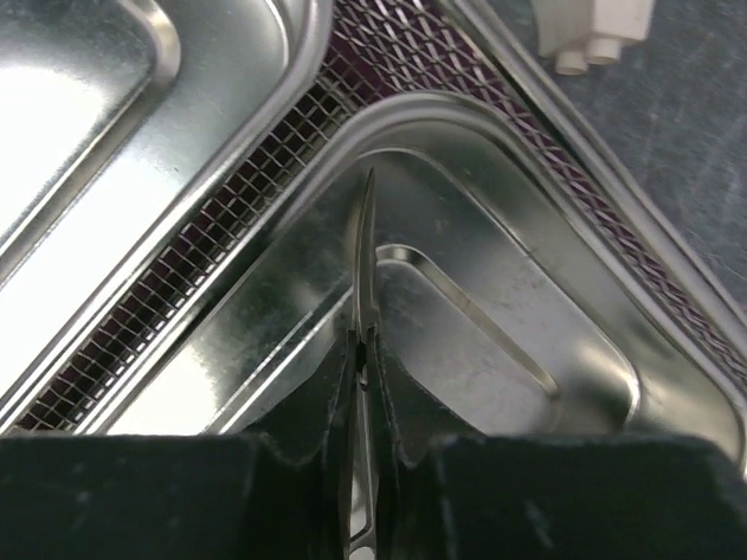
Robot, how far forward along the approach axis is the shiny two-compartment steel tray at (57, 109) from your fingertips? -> Approximately 4.4 cm.
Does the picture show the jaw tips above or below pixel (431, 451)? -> The jaw tips appear above pixel (431, 451) in the picture.
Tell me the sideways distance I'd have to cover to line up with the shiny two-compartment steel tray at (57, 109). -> Maybe 8.3 cm to the left.
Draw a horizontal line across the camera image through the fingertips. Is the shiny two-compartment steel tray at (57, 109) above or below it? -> The shiny two-compartment steel tray at (57, 109) appears above the fingertips in the camera image.
